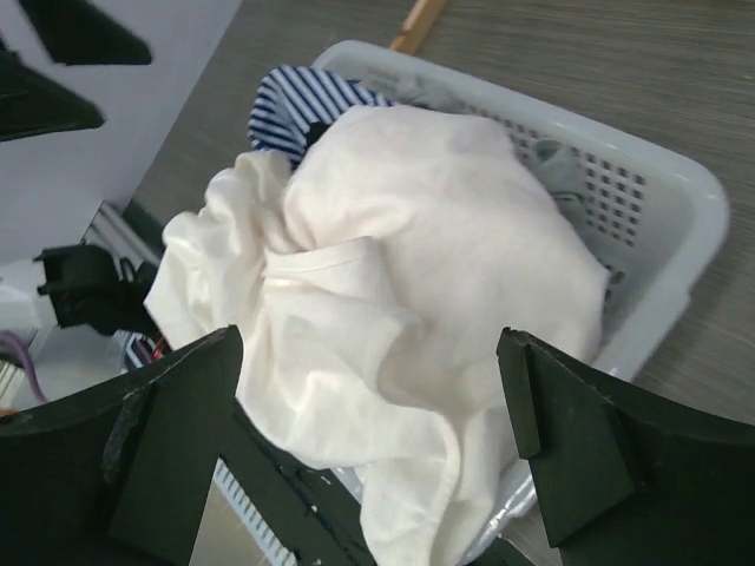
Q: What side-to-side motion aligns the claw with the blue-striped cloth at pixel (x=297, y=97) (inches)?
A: 2.6 inches left, roughly.
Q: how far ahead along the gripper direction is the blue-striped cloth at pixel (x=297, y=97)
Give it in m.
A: About 0.274 meters along the axis.
